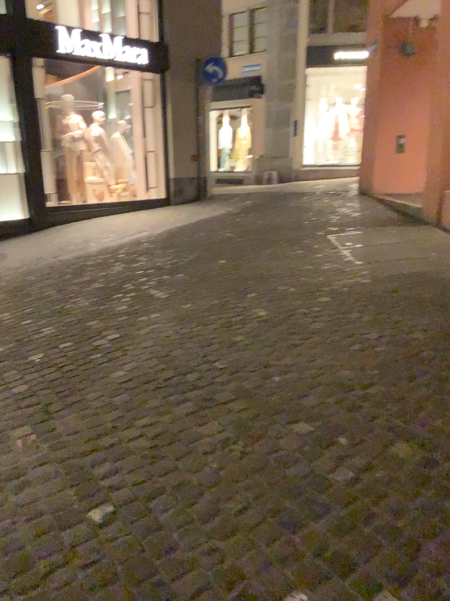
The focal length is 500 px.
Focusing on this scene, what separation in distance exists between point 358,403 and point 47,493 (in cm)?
144

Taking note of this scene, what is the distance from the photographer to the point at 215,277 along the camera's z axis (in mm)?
4793

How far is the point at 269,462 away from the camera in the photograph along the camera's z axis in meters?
2.04

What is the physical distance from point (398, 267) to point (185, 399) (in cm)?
276

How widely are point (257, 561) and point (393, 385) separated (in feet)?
4.19

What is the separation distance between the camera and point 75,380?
9.70 feet

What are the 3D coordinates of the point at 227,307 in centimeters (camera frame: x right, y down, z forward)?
(3, 11, 392)

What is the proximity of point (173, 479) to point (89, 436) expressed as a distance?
565mm

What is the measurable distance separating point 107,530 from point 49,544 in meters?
0.20

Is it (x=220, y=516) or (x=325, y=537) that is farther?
(x=220, y=516)

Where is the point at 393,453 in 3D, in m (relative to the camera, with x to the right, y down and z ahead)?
(0.69, 0.65, 2.01)

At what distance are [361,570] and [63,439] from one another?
1.46 meters

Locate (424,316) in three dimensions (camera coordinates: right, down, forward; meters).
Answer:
(1.36, 0.16, 3.38)

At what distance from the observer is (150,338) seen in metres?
3.47

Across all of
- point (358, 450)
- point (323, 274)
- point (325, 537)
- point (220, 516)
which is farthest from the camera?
point (323, 274)

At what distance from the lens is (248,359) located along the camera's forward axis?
9.83 ft

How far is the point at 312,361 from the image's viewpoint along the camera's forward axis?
9.43ft

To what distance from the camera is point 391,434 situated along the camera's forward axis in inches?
84.1

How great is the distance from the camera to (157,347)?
3307 millimetres

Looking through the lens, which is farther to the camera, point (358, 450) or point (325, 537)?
point (358, 450)

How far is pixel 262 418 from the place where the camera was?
7.77ft

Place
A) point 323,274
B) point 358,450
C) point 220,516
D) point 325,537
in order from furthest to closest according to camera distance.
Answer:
point 323,274 → point 358,450 → point 220,516 → point 325,537

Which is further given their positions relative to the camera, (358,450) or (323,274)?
(323,274)
